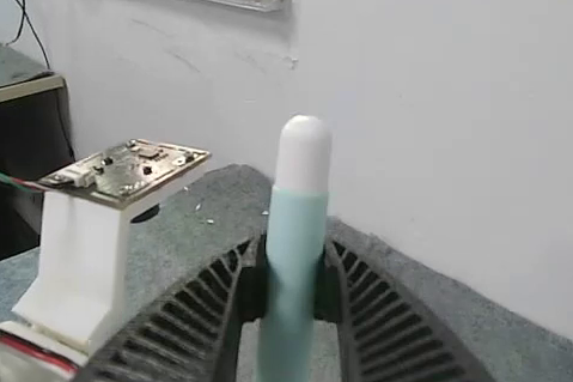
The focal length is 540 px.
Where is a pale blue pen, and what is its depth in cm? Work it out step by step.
Position in the image: (298, 188)
Edge pixels: (269, 269), (315, 274)
Size in the image = sqrt((315 - 269)**2 + (274 - 269)**2) = 46 px
Real size ~ 1.0 cm
Depth = focal length * real size / size in the image = 540 * 1.0 / 46 = 11.7 cm
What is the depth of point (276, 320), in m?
0.121
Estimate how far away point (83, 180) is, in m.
0.169
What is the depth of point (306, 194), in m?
0.115
